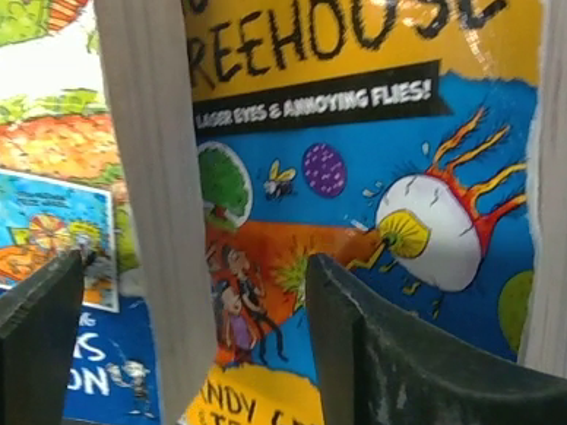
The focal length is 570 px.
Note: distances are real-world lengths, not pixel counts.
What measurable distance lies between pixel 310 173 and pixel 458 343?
7.2 cm

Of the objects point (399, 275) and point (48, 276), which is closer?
point (48, 276)

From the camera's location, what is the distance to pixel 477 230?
12.5cm

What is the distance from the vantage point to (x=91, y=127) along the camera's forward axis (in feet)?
0.415

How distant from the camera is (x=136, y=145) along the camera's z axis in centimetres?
13.2

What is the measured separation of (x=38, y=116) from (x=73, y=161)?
0.013 meters

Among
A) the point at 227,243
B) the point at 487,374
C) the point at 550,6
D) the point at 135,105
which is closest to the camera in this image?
the point at 487,374

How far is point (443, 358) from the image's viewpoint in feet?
0.269

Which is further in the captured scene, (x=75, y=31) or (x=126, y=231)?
(x=126, y=231)

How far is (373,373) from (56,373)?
0.218ft

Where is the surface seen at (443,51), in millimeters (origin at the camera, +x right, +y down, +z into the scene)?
(32, -32, 118)

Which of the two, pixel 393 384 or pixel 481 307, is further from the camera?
pixel 481 307

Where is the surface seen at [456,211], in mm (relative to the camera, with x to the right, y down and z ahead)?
(37, 0, 127)

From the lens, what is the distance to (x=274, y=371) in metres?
0.187

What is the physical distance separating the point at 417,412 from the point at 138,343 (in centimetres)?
10.3

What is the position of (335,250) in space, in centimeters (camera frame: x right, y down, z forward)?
(1.3, 1.0, 15.4)

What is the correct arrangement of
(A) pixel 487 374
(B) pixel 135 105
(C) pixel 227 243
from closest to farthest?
(A) pixel 487 374 < (B) pixel 135 105 < (C) pixel 227 243

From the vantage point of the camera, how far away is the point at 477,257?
127 millimetres

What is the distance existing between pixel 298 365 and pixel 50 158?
3.80 inches

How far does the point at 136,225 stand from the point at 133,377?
4.8 centimetres

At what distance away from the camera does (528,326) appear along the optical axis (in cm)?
12.4

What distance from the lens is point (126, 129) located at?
0.129m

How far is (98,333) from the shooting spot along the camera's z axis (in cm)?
15.4
